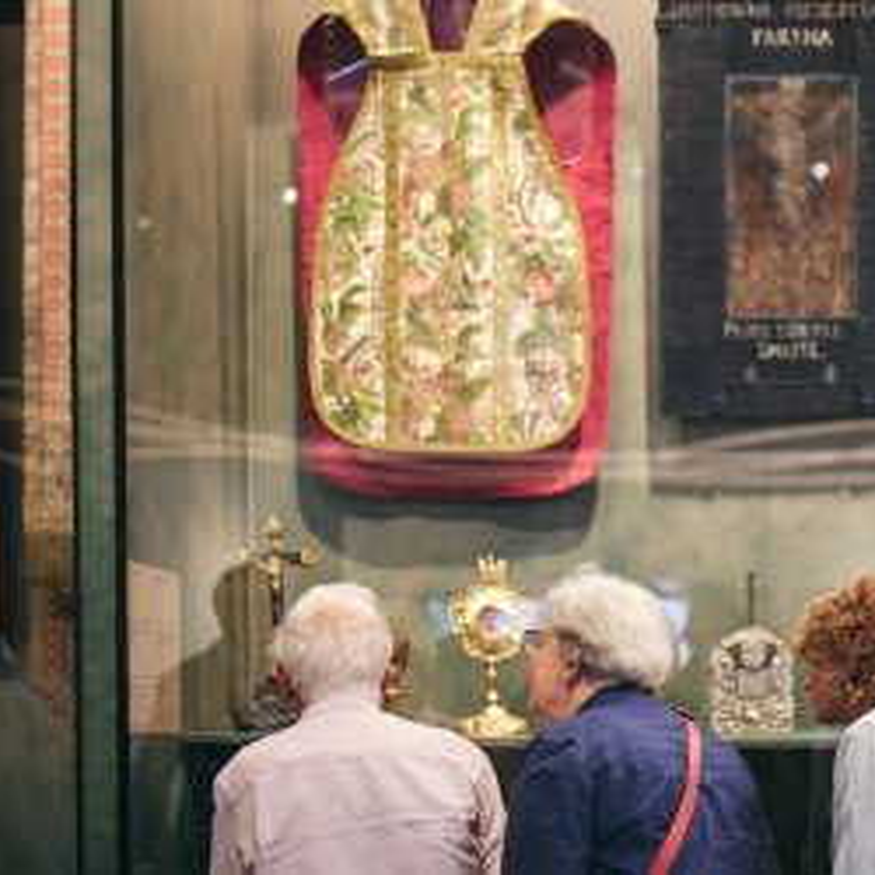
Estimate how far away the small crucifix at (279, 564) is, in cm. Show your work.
Edges: (318, 552), (272, 624)
Physical span ≈ 22.1 cm
Span in the image = √((318 - 272)² + (624 - 552)²) = 85 px
Focal length ≈ 2740 px
Depth = focal length · physical span / span in the image = 2740 · 22.1 / 85 = 712.4 cm
